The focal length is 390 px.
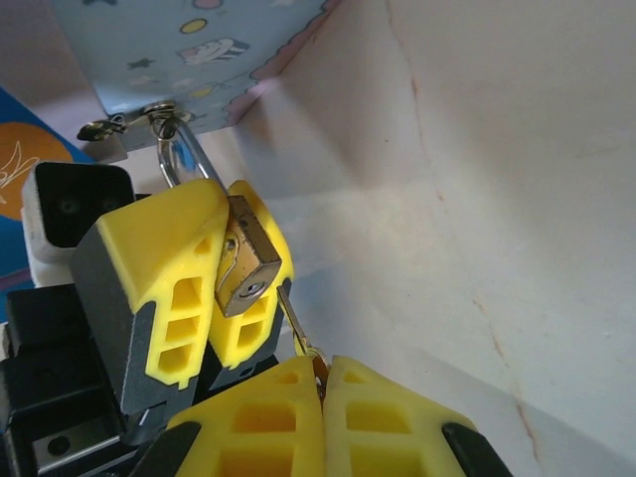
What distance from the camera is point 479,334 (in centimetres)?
8.8

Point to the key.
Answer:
(295, 320)

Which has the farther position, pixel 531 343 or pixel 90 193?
pixel 90 193

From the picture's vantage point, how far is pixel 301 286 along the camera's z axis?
213mm

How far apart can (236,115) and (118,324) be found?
11.2cm

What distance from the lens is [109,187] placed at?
18.5 centimetres

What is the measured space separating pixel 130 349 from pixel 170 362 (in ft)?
0.06

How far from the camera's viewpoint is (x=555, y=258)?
0.208 ft

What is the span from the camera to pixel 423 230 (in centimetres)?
9.3

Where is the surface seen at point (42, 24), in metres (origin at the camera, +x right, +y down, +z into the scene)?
(-0.046, -0.036, 0.065)

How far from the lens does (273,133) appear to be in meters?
0.17

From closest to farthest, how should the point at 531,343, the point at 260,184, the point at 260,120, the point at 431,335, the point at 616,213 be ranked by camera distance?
1. the point at 616,213
2. the point at 531,343
3. the point at 431,335
4. the point at 260,120
5. the point at 260,184

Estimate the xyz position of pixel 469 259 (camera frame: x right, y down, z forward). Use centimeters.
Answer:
(3.2, 0.5, 8.2)

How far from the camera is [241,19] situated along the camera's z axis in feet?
0.28

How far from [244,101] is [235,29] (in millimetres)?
75

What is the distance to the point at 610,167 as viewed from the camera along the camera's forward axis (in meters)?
0.05

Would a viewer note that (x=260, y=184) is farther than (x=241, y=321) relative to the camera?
Yes

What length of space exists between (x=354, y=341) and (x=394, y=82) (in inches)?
4.41
